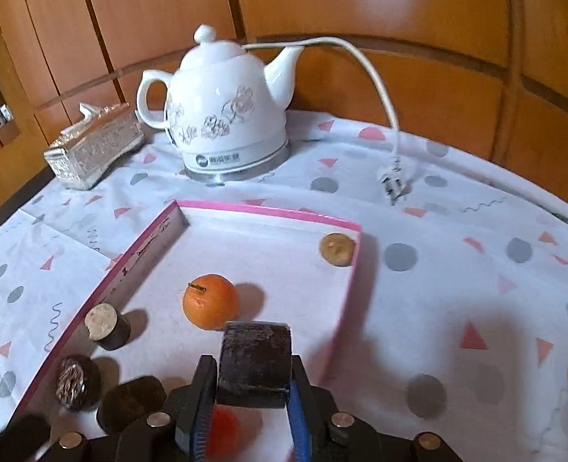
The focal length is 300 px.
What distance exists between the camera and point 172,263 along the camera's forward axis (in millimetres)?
258

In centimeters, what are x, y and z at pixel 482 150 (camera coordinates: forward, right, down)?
(32.5, 27.1, -12.2)

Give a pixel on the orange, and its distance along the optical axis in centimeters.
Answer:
(209,308), 18.1 centimeters

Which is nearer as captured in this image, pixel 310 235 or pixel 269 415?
pixel 269 415

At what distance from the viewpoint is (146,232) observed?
0.839ft

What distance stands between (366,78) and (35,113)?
131.2 cm

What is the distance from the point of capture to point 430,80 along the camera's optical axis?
312 millimetres

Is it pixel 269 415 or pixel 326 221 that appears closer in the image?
pixel 269 415

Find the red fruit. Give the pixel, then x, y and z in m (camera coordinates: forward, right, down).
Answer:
(225, 427), at (0.128, -0.029, 0.103)

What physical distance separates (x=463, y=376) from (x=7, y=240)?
678 mm

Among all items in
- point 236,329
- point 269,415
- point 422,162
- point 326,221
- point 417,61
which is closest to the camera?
point 236,329

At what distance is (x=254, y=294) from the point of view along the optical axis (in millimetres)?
223

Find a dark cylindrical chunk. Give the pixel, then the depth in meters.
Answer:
(255, 365), 0.099 meters

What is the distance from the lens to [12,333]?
208mm

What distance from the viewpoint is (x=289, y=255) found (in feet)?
0.817

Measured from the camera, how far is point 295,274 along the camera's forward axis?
23.4 cm

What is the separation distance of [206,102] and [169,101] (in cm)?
5.8

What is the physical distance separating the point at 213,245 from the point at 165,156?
0.266m

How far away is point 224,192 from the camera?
13.40 inches

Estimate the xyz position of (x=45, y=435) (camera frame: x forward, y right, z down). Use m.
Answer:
(0.072, -0.103, 0.084)
